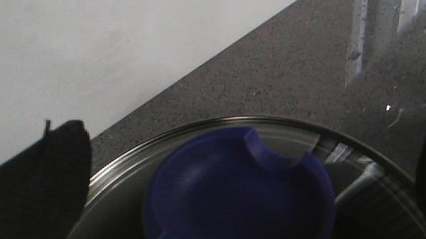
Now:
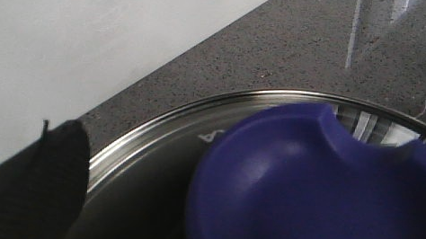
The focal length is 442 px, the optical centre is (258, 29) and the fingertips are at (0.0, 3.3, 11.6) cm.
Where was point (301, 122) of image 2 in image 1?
[231, 140]
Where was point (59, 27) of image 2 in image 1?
[73, 61]
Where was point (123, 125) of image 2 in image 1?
[132, 143]
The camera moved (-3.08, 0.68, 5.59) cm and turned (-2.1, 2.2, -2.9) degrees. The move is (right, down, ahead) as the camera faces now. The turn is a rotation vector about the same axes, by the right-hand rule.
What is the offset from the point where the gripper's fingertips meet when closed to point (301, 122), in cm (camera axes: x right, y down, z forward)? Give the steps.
Match in image 1: (231, 140)
Lens distortion: small
Corrected for the turn = (231, 140) rotated by (2.1, -2.2, 2.9) degrees = (209, 121)
Disparity in x = 209 - 301 = -92 px
Pixels from centre = 209 - 258 = -49 px
Depth = (focal length × move right - pixels from centre × move ahead) / disparity = (442 × (-3.08) - (-49) × 5.59) / (-92) = (-1361.36 - (-273.91)) / (-92) = -1087.45 / (-92) = 11.8 cm
Right of the camera = (x - centre x) × depth / focal length = (301 - 258) × 11.8 / 442 = 1.1 cm
Down from the camera = (y - centre y) × depth / focal length = (122 - 29) × 11.8 / 442 = 2.5 cm
Offset = (right, down, depth) - fingertips = (1.1, 2.5, 11.8) - (0.0, 3.3, 11.6) = (1.1, -0.8, 0.2) cm
Would closing now pinch that exact spot? yes
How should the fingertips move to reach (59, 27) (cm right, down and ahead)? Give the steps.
Match in image 1: (73, 61)
Lens distortion: small
Corrected for the turn = (73, 61) rotated by (2.1, -2.2, 2.9) degrees = (52, 35)
Disparity in y = 35 - 27 = 8 px, too small to triangulate
Depth ≈ 31.5 cm
Right of the camera ≈ -14.0 cm
Down from the camera ≈ -0.2 cm
Offset = (right, down, depth) - fingertips = (-14.0, -0.2, 31.5) - (0.0, 3.3, 11.6) = (-14.0, -3.5, 19.9) cm
Would closing now pinch that exact spot? no
